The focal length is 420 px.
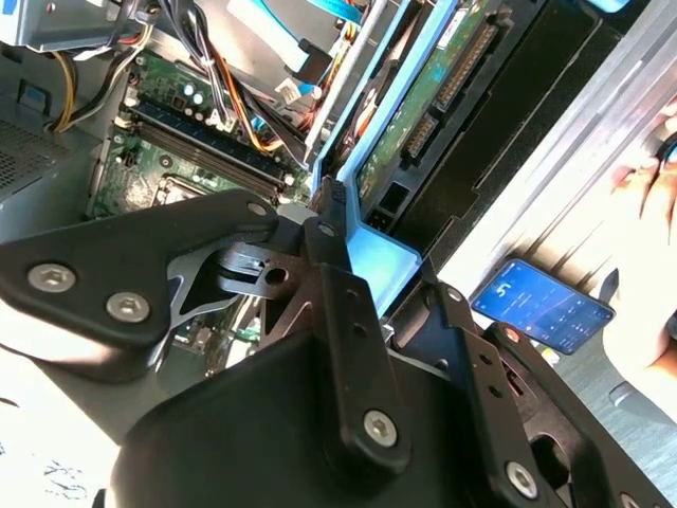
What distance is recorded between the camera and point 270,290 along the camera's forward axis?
0.110 meters

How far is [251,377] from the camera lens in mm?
68

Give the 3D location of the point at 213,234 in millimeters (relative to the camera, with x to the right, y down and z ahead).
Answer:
(-27, -4, 92)

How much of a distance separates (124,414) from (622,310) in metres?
0.547

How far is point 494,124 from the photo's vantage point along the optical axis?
12.3cm

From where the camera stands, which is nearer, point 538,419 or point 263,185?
point 538,419

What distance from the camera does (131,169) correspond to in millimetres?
383

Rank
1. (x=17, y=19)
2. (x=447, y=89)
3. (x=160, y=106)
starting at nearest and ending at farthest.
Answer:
(x=447, y=89), (x=17, y=19), (x=160, y=106)

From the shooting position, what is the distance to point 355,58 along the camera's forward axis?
222 millimetres

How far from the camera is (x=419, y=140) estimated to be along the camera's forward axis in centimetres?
12.7

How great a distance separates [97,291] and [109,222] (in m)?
0.019

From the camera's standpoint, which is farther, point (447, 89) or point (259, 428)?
point (447, 89)

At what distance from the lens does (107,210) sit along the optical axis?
403mm

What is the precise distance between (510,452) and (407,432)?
2.0cm

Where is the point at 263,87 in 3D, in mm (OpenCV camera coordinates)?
(-64, -143, 363)

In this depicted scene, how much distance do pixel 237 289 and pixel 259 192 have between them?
29.3 centimetres

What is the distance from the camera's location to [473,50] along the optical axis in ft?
0.376

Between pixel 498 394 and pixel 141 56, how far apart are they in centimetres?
36.5

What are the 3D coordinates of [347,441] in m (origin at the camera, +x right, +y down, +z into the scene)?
(0.001, 0.027, 0.059)

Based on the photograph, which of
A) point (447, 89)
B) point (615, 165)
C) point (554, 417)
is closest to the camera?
point (554, 417)

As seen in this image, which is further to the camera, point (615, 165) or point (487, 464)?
point (615, 165)

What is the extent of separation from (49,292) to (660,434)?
2.501m

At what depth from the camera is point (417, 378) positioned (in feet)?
0.282
